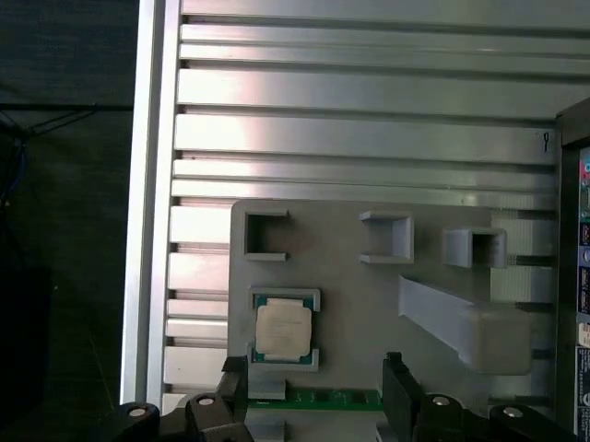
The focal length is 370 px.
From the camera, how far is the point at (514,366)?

164 mm

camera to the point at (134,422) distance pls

94 mm

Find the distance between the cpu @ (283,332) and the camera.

289 mm

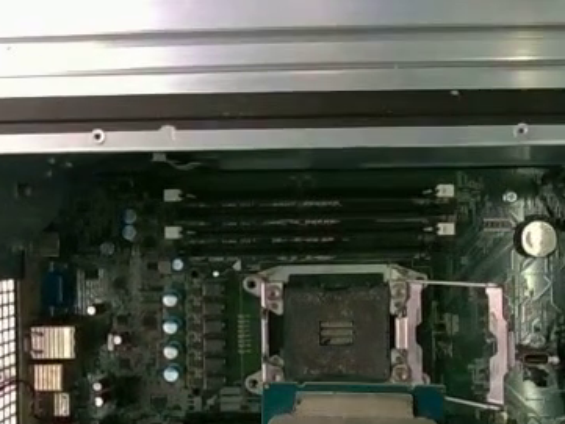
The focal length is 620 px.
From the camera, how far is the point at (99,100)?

205 mm

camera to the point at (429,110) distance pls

199 mm

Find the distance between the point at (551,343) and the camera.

339 mm

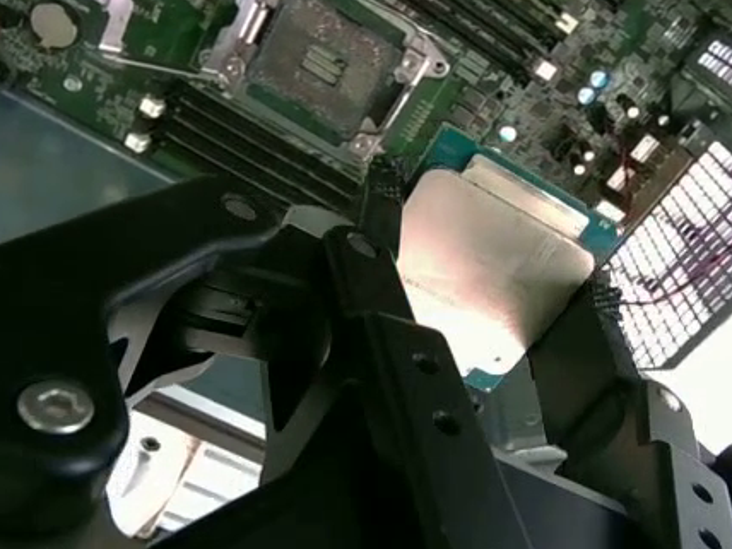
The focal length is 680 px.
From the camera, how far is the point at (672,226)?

287 mm

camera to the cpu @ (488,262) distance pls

142 mm

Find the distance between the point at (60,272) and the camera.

81 mm

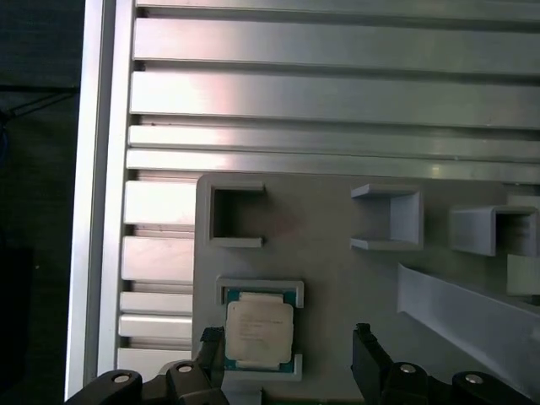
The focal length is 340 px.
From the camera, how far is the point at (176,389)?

93 mm

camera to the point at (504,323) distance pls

129 mm

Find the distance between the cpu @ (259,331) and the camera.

216 mm

